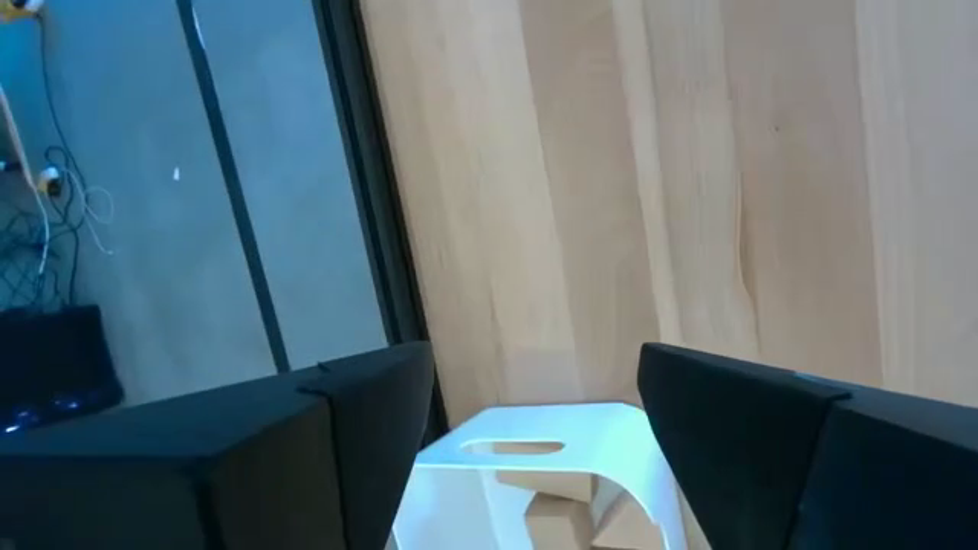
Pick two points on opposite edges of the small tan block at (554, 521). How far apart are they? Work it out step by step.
True size ~ 3.6 cm
Edges: (526, 521), (590, 521)
Size in the image = 590 - 526 = 64 px
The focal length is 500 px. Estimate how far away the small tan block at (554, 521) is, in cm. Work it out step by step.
Depth = focal length * true size / size in the image = 500 * 3.6 / 64 = 28.1 cm
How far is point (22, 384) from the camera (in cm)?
219.0
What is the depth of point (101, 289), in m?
2.072
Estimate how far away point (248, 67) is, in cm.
146.0
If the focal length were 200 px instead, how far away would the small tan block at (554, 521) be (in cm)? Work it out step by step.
Depth = focal length * true size / size in the image = 200 * 3.6 / 64 = 11.2 cm
